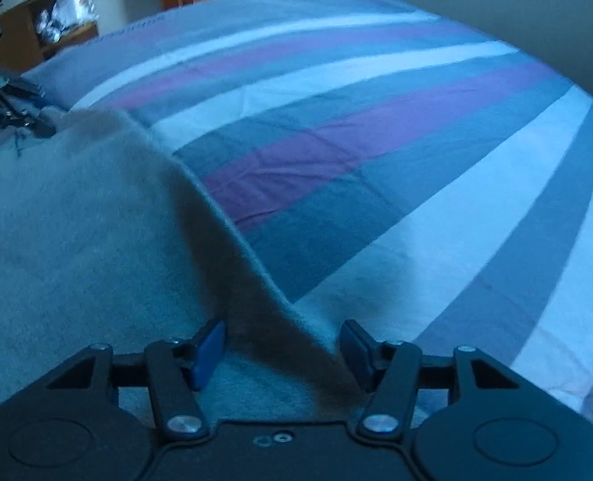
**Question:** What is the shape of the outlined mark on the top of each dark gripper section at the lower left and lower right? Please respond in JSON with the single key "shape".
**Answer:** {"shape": "oval"}

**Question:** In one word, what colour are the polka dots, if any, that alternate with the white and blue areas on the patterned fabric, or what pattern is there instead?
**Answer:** Stripes

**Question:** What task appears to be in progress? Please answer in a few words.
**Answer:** Handling fabric on a bed

**Question:** Depth reading at the spot at x=249, y=358? Use a full sentence.
**Answer:** The spot at x=249, y=358 has a depth from the camera of 125 mm.

